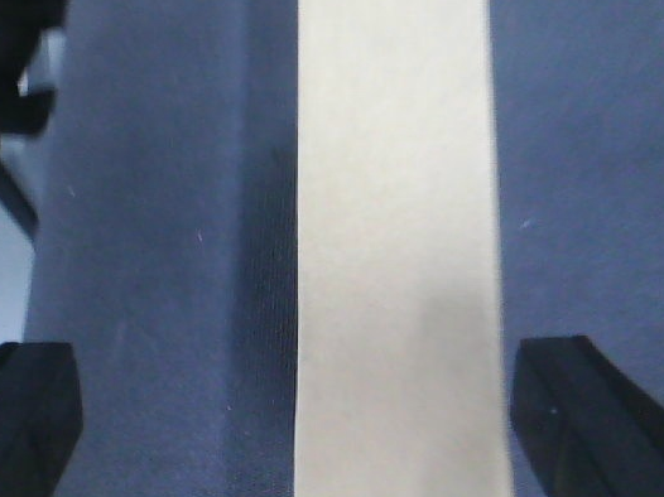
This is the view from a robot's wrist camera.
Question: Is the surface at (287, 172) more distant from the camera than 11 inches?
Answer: Yes.

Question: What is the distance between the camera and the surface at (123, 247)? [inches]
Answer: About 13 inches.

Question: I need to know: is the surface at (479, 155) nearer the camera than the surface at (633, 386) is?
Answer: No.

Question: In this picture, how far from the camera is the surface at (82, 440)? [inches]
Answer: Roughly 13 inches from the viewpoint.

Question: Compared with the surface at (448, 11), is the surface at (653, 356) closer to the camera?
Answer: No.

